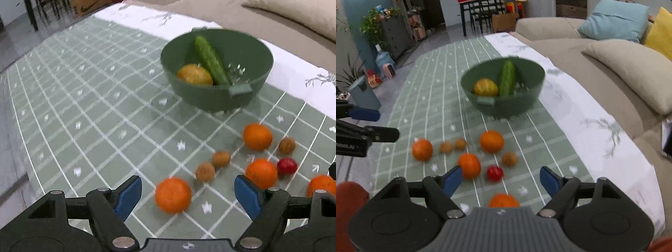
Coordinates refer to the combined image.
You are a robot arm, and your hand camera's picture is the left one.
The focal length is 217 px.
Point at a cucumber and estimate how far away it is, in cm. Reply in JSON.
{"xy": [211, 60], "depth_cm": 38.7}
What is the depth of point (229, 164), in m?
0.31
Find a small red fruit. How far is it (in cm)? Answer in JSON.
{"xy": [287, 166], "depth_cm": 27.3}
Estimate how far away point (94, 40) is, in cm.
61.3
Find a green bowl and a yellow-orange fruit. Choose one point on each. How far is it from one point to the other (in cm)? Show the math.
Green bowl: at (245, 56), depth: about 41.1 cm
Yellow-orange fruit: at (195, 74), depth: about 35.4 cm
Offset across the image: about 11.8 cm
Depth offset = 41.1 - 35.4 = 5.7 cm
Distance = sqrt(offset across the image^2 + depth offset^2) = sqrt(11.8^2 + 5.7^2) = 13.1 cm
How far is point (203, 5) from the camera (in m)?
0.71
